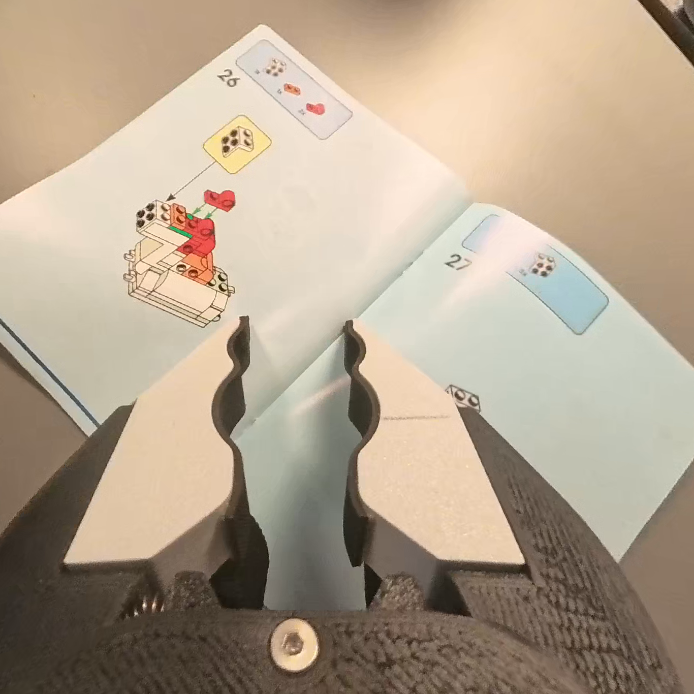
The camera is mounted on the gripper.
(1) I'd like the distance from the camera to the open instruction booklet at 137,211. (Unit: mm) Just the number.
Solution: 155
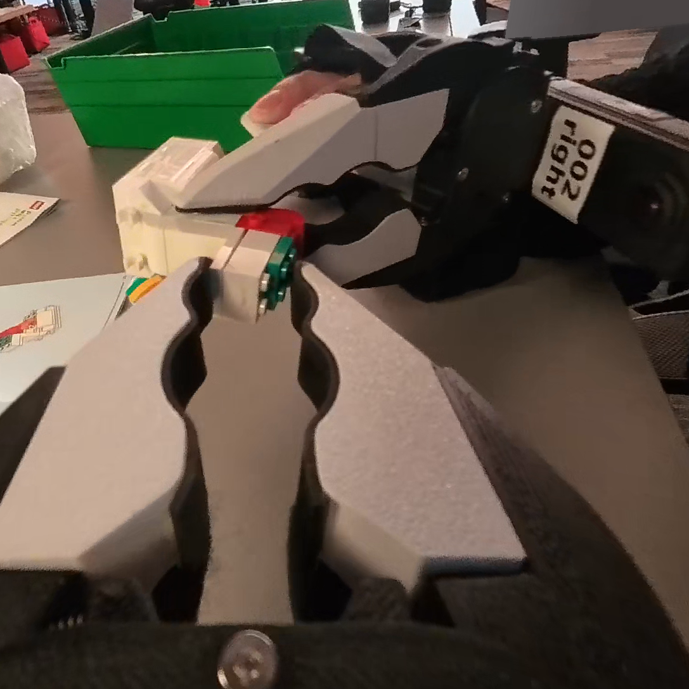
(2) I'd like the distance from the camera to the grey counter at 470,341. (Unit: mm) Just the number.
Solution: 299
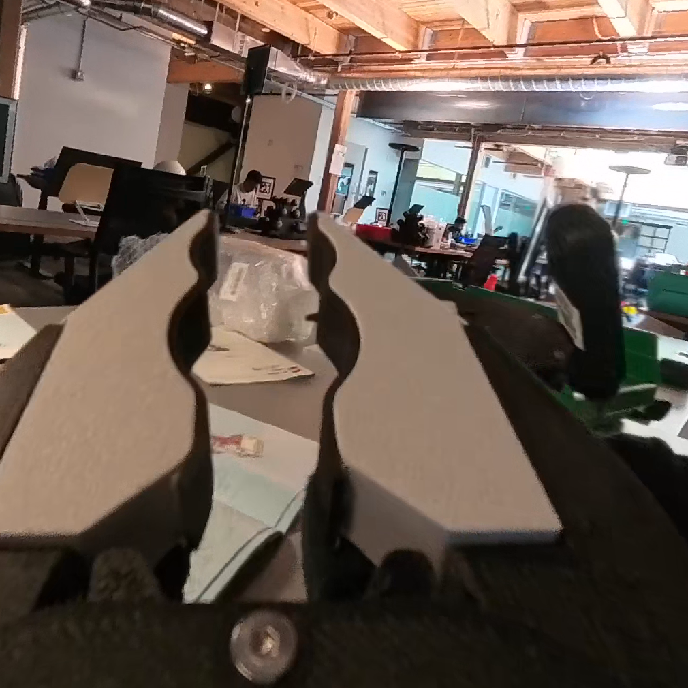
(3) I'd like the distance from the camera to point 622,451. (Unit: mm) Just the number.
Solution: 354
